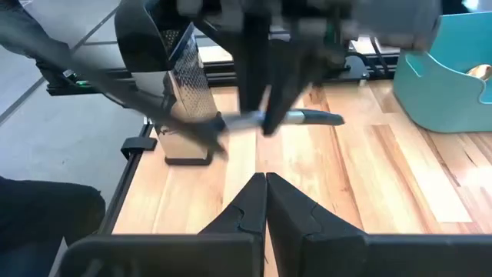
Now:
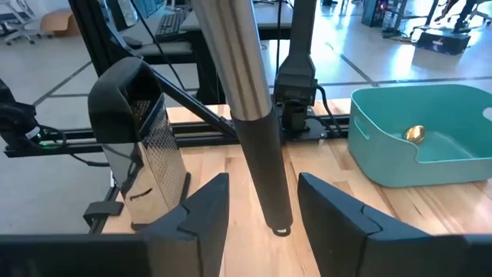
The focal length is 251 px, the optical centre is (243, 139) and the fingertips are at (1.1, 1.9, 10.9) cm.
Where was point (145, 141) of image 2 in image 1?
[177, 77]
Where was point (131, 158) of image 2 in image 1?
[164, 93]
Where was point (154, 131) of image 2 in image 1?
[185, 68]
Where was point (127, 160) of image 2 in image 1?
[160, 94]
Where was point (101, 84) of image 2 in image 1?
[126, 2]
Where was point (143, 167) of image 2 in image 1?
[176, 102]
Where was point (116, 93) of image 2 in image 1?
[142, 10]
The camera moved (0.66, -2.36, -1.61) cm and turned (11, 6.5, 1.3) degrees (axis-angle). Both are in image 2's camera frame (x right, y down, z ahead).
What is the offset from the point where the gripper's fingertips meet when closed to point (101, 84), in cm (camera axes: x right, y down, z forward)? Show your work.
In image 1: (126, 2)
Lens distortion: small
Without the rotation = (126, 2) rotated by (-11, -6.5, -1.3) degrees = (98, 56)
Disparity in y = 56 − 84 = -28 px
Pixels from centre = 56 − 139 = -83 px
Depth = (focal length × move down − pixels from centre × move ahead) / disparity = (251 × (-2.36) − (-83) × (-1.61)) / (-28) = (-592.36 − 133.63) / (-28) = -725.99 / (-28) = 25.9 cm
Right of the camera ≈ -14.8 cm
Down from the camera ≈ -5.8 cm
From the fingertips = (right, down, depth) − fingertips = (-14.8, -5.8, 25.9) − (1.1, 1.9, 10.9) = (-15.9, -7.7, 15.0) cm
If I closed now, would that point be between the fingertips? no
